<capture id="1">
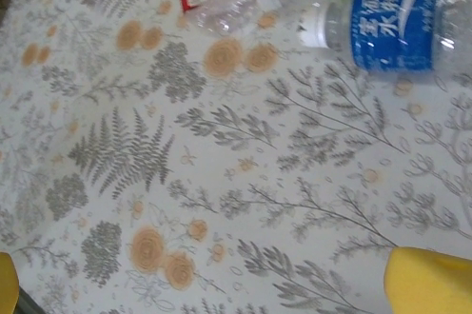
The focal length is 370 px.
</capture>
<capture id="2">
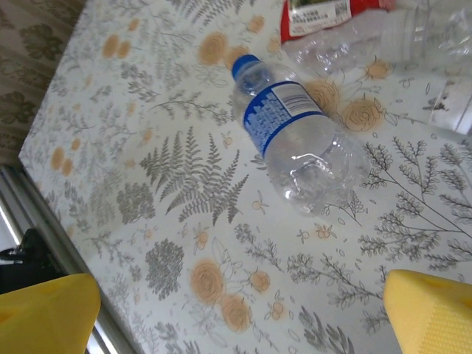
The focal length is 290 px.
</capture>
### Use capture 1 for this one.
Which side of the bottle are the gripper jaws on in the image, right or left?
left

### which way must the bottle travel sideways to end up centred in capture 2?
left

